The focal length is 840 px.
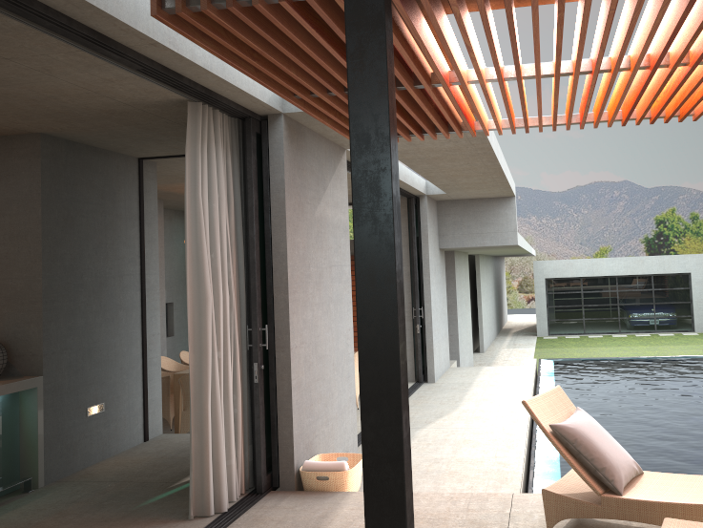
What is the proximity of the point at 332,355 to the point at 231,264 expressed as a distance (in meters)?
1.82

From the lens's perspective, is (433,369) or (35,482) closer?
(35,482)

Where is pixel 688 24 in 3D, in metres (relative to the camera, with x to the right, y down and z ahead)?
(1.72, -1.22, 4.19)

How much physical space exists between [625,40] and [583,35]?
272 millimetres

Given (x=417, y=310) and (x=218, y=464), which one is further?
(x=417, y=310)

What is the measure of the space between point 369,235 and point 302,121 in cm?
484

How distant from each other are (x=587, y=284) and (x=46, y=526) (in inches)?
1066

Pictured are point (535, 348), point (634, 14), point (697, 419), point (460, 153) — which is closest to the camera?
point (634, 14)

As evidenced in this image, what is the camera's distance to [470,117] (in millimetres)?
6629

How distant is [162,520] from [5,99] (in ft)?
10.2

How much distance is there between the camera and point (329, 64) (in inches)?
177

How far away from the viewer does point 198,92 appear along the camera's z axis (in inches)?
223

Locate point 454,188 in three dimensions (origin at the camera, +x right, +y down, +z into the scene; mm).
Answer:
(1698, -1242, 13785)

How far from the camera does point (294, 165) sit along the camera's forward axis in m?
6.99

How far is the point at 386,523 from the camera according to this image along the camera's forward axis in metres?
2.45

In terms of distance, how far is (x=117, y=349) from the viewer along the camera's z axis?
8.42 metres

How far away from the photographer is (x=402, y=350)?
2483 mm

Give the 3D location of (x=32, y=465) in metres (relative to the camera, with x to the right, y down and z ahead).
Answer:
(-2.61, 1.64, 7.13)

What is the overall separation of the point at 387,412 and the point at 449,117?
4.03 metres

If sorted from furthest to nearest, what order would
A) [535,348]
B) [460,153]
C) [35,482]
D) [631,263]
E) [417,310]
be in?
[631,263] → [535,348] → [417,310] → [460,153] → [35,482]

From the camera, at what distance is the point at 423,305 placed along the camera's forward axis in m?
14.9

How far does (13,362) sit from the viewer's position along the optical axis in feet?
23.8

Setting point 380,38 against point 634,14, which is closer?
point 380,38
